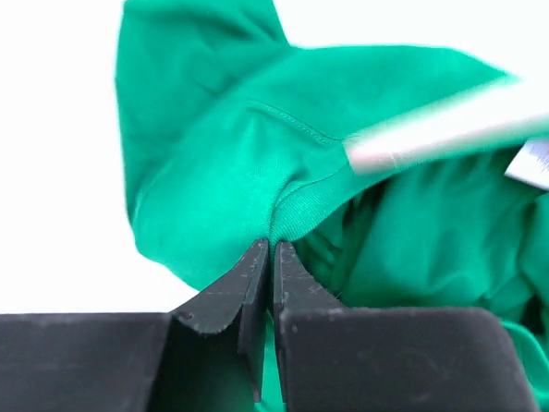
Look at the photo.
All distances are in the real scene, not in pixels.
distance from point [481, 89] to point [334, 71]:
0.08 m
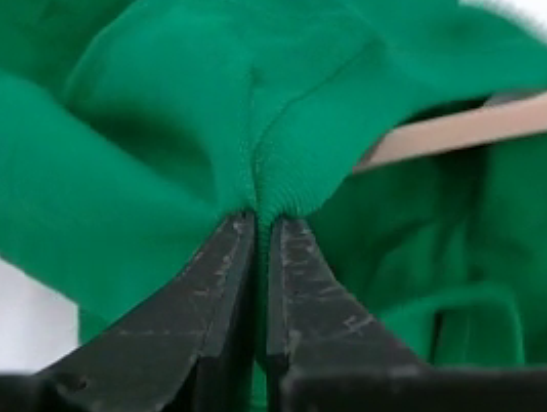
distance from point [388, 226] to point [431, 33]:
0.08 m
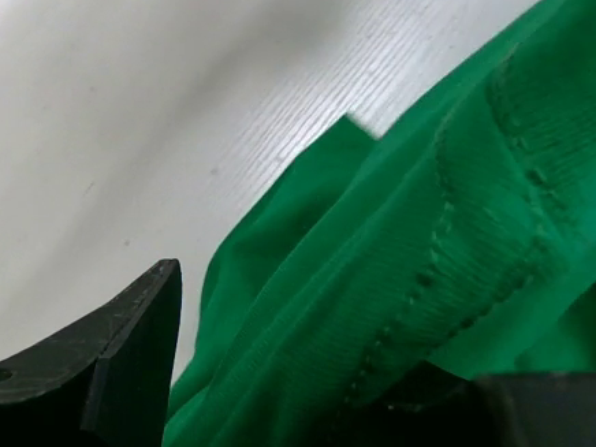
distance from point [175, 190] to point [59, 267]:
0.09 m
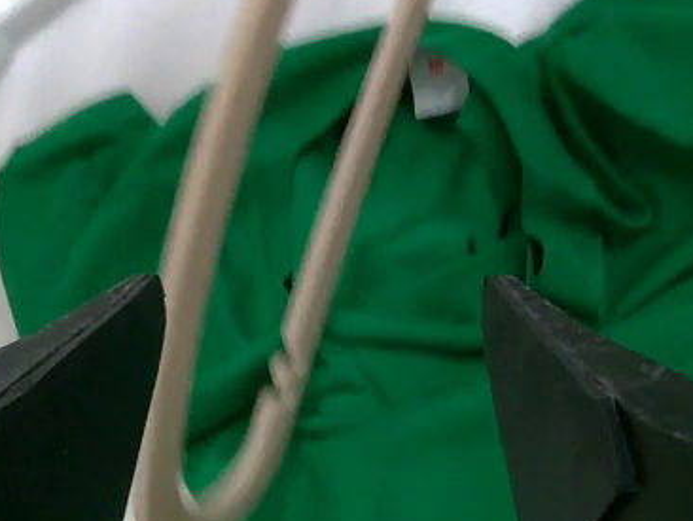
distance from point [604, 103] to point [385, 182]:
0.10 m
